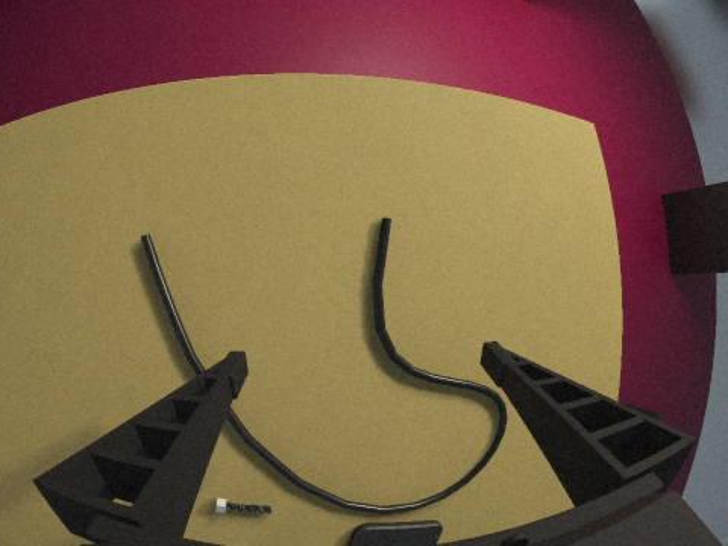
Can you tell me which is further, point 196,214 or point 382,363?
point 382,363

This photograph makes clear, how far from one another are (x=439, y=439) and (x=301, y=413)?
0.097 meters

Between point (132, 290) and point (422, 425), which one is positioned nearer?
point (132, 290)

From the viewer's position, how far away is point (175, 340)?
0.160 m

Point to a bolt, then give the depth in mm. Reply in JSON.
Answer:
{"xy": [240, 507], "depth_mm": 159}

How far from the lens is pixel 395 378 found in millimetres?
198

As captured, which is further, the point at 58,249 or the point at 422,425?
the point at 422,425

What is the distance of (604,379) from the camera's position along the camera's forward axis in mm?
268

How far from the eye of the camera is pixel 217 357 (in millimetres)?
167

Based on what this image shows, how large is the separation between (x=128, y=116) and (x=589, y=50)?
2.677 metres

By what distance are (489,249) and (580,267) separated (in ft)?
0.358

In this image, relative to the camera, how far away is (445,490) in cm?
20.5

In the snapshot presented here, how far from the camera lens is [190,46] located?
2.913ft

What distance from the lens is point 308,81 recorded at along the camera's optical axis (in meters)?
0.187

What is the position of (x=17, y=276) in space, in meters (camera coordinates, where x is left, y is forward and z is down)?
(0.210, 0.127, 0.002)

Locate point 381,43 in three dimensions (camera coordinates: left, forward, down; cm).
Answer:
(-8.3, 110.9, -89.9)

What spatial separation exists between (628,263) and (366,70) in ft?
5.708

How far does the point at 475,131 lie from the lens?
8.82 inches
